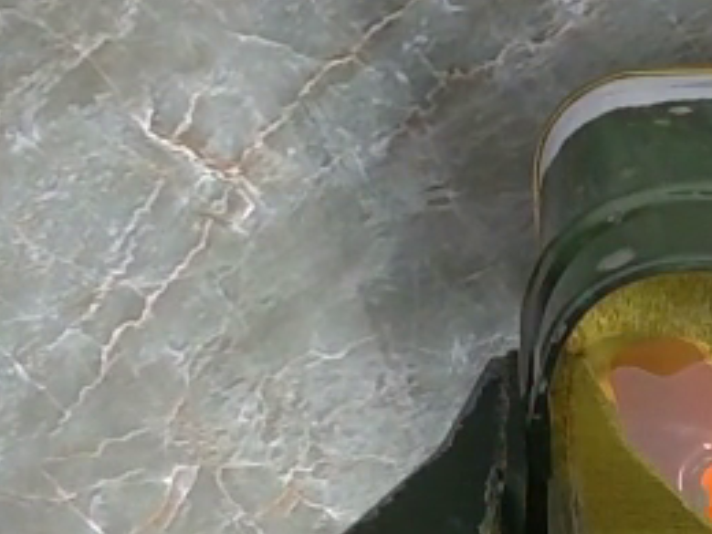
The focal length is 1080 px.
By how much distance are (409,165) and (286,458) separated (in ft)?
0.18

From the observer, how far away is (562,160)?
0.13m

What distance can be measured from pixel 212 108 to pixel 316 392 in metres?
0.05

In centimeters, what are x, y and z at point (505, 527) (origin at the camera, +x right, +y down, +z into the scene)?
(1.3, 2.2, 9.1)

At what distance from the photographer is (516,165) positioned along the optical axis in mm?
160

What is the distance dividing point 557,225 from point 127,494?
105 mm

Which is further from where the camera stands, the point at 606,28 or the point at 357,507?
the point at 357,507

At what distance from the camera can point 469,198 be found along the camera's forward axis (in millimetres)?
163

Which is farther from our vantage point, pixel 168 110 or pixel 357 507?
pixel 357 507

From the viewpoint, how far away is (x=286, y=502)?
7.46 inches

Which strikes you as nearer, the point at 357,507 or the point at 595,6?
the point at 595,6

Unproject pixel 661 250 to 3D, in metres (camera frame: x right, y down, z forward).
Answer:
(0.030, -0.002, 0.104)

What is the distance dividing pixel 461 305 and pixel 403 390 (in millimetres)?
18

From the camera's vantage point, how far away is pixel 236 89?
16.4 cm

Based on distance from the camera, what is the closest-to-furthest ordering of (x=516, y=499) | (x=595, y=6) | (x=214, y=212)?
(x=516, y=499) < (x=595, y=6) < (x=214, y=212)

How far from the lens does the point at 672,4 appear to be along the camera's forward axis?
0.482ft

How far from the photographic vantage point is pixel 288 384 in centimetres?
18.1

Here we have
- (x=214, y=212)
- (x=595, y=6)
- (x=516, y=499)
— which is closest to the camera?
(x=516, y=499)

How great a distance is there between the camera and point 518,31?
0.501 ft

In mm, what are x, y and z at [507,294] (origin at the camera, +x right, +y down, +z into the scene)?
(24, 4, 168)

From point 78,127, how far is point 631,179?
90mm

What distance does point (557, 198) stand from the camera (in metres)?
0.13

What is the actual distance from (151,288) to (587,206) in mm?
85
